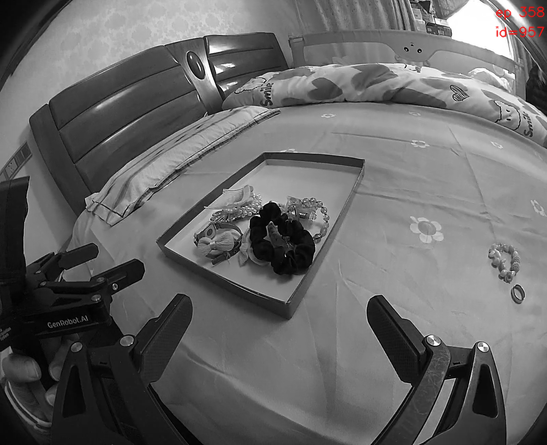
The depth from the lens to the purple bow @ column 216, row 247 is 23.8 cm.
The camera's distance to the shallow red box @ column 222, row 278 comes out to 18.9 cm.
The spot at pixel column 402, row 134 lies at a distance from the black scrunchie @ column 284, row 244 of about 45.0 cm.
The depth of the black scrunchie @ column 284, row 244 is 22.4 cm.
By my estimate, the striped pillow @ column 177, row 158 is 53.0 cm from the camera.
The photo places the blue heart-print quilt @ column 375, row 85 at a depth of 63.1 cm.
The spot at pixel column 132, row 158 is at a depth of 70.3 cm.
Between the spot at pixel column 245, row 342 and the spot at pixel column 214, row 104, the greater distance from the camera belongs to the spot at pixel column 214, row 104.
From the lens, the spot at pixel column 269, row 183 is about 36.3 cm away.
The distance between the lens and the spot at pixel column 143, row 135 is 71.5 cm.
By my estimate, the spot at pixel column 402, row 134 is 42.1 cm from the camera.
